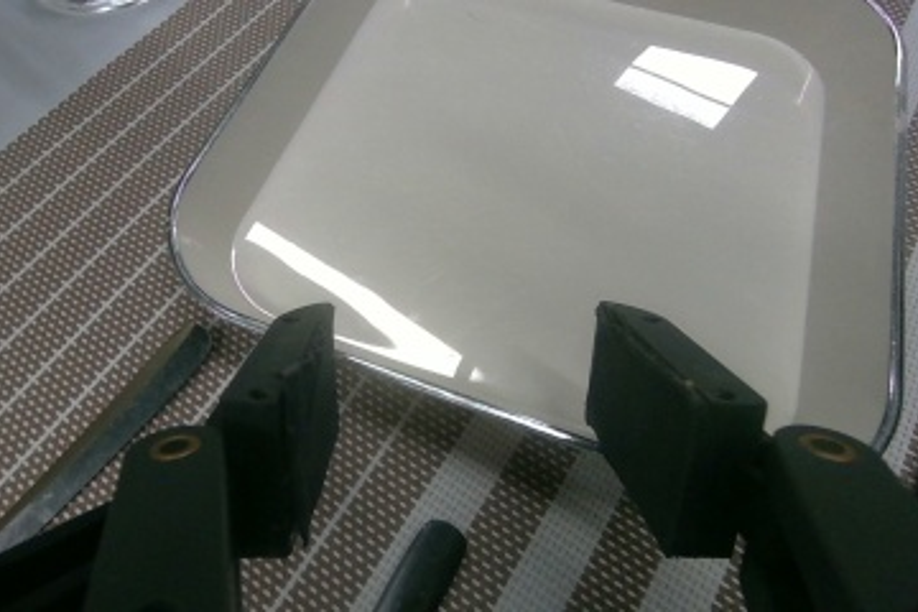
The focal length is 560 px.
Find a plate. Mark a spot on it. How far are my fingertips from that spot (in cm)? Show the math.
Where the fingertips would meet: at (456, 338), depth: about 11.2 cm
Plate: at (485, 164), depth: about 15.0 cm
Ahead = object depth - fingertip depth = 15.0 - 11.2 = 3.8 cm
Right of the fingertips: about 1.1 cm
Down from the fingertips: about -4.5 cm
Straight-line distance = sqrt(ahead^2 + right^2 + down^2) = sqrt(3.8^2 + 1.1^2 + (-4.5)^2) = 6.0 cm
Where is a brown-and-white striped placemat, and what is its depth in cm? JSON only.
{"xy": [31, 299], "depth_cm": 13.6}
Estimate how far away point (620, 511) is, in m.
0.111
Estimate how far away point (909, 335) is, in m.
0.126
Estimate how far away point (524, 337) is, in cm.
12.8
